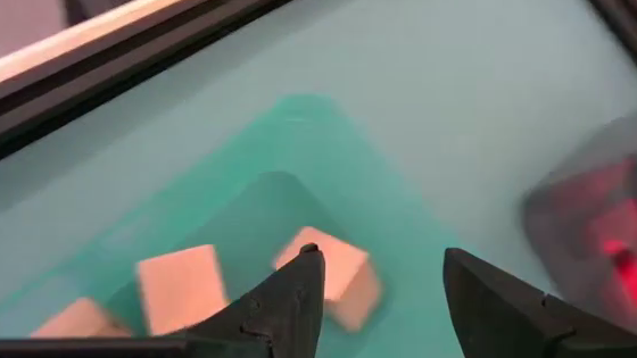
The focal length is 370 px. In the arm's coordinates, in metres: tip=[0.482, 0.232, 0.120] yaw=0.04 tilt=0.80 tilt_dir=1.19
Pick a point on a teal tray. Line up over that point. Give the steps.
Teal tray: at (297, 175)
Spot straight below the gripper: (300, 295)
Gap right in the picture: about -0.006 m
Gap up in the picture: about 0.066 m
Picture right, in the arm's axes = (cos(yaw), sin(yaw)) = (cos(0.04), sin(0.04)) = (0.999, 0.040)
Picture up, in the arm's axes = (-sin(yaw), cos(yaw)) = (-0.040, 0.999)
Move = gap right * picture right + gap up * picture up = -0.006 * (0.999, 0.040) + 0.066 * (-0.040, 0.999) = (-0.009, 0.066) m
Goal = tip + move = (0.482, 0.232) + (-0.009, 0.066) = (0.473, 0.298) m
Length of the move = sqrt((-0.009)^2 + 0.066^2) = 0.067 m
Lined up already (within 0.02 m)? 0.067 >= 0.02, so no
